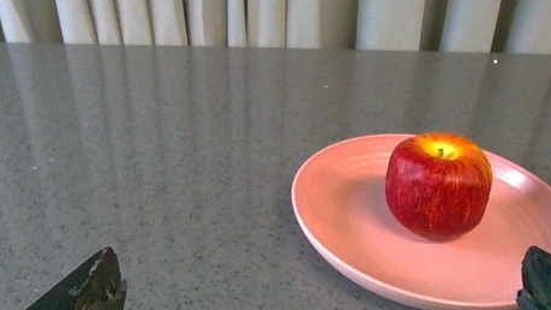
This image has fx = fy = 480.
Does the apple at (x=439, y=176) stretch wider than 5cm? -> yes
